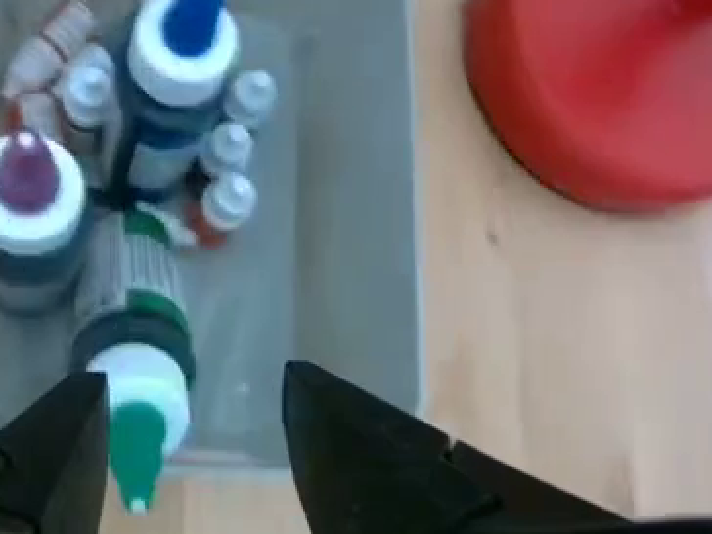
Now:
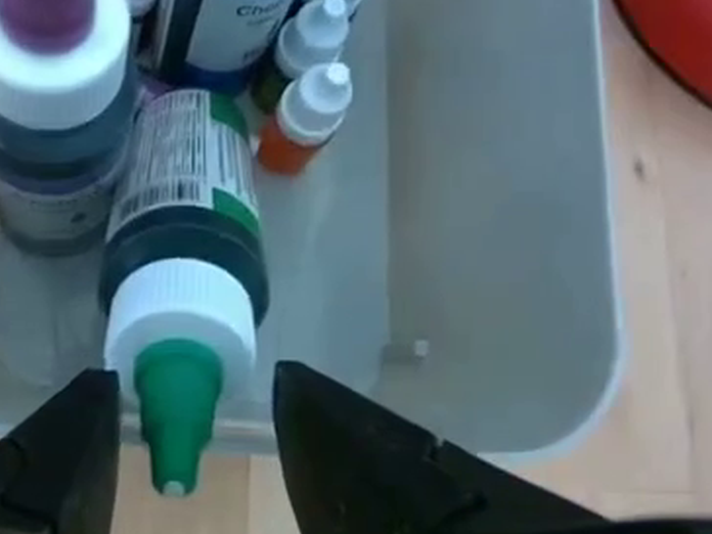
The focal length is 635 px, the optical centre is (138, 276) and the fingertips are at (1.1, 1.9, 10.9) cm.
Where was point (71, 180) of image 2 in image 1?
[45, 279]
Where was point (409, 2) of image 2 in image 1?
[315, 106]
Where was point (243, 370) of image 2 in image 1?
[180, 420]
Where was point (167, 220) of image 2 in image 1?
[119, 317]
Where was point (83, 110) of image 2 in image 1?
[53, 245]
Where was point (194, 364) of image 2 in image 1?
[145, 418]
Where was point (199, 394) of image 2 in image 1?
[150, 438]
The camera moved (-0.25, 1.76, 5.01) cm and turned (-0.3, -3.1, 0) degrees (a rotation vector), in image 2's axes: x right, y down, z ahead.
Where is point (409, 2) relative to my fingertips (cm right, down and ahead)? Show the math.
Same point in image 1: (315, 106)
Lens distortion: small
Without the rotation = (315, 106) rotated by (0.3, 3.1, 0) degrees = (353, 100)
Disparity in y = 100 - 2 = 98 px
Pixels from centre = 100 - 276 = -176 px
Depth = (focal length * move down - pixels from centre * move ahead) / disparity = (635 * 1.76 - (-176) * 5.01) / 98 = (1117.6 - (-881.76)) / 98 = 1999.36 / 98 = 20.4 cm
Right of the camera = (x - centre x) * depth / focal length = (409 - 138) * 20.4 / 635 = 8.7 cm
Down from the camera = (y - centre y) * depth / focal length = (2 - 276) * 20.4 / 635 = -8.8 cm
Offset = (right, down, depth) - fingertips = (8.7, -8.8, 20.4) - (1.1, 1.9, 10.9) = (7.6, -10.7, 9.5) cm
Would closing now pinch that exact spot? no
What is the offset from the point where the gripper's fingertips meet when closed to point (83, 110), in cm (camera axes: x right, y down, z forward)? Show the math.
Same point in image 1: (53, 245)
Lens distortion: small
Without the rotation = (53, 245) rotated by (0.3, 3.1, 0) degrees = (88, 242)
Disparity in y = 242 - 110 = 132 px
Pixels from centre = 242 - 276 = -34 px
Depth = (focal length * move down - pixels from centre * move ahead) / disparity = (635 * 1.76 - (-34) * 5.01) / 132 = (1117.6 - (-170.34)) / 132 = 1287.94 / 132 = 9.8 cm
Right of the camera = (x - centre x) * depth / focal length = (83 - 138) * 9.8 / 635 = -0.8 cm
Down from the camera = (y - centre y) * depth / focal length = (110 - 276) * 9.8 / 635 = -2.6 cm
Offset = (right, down, depth) - fingertips = (-0.8, -2.6, 9.8) - (1.1, 1.9, 10.9) = (-1.9, -4.5, -1.1) cm
Would closing now pinch that exact spot? no
